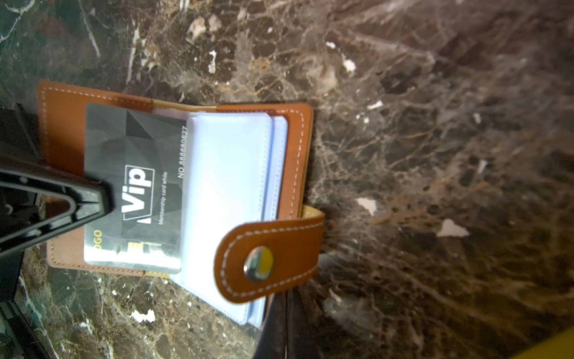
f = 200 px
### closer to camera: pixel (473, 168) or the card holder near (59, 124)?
Pixel (473, 168).

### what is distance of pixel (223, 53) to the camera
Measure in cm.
11.5 cm.

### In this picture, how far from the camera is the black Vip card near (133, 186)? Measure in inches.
4.5 in.

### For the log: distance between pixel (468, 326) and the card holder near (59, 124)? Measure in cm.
21.0 cm.

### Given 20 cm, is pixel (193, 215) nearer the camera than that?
Yes.

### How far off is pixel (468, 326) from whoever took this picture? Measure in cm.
6.8 cm.

